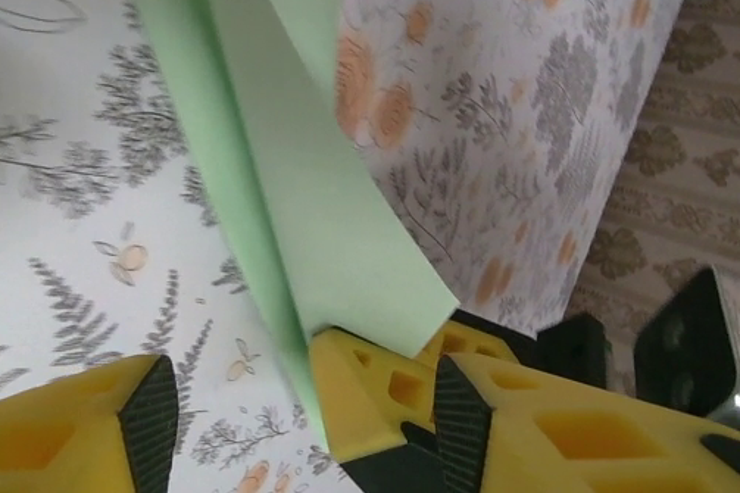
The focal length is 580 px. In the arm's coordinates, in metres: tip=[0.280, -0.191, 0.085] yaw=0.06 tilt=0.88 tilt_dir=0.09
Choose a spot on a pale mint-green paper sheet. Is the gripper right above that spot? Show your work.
Pale mint-green paper sheet: at (239, 22)
Going straight down, the gripper lands at: (69, 237)
Error right in the picture ≈ 0.033 m
Error up in the picture ≈ 0.048 m
Picture right, in the arm's axes = (cos(yaw), sin(yaw)) = (cos(0.06), sin(0.06)) = (0.998, 0.060)
Picture up, in the arm's axes = (-sin(yaw), cos(yaw)) = (-0.060, 0.998)
Move = error right * picture right + error up * picture up = 0.033 * (0.998, 0.060) + 0.048 * (-0.060, 0.998) = (0.030, 0.050) m
Target = tip + move = (0.280, -0.191) + (0.030, 0.050) = (0.310, -0.141) m
Distance to move = sqrt(0.030^2 + 0.050^2) = 0.058 m
Lined up (within 0.02 m)? 0.058 >= 0.02, so no
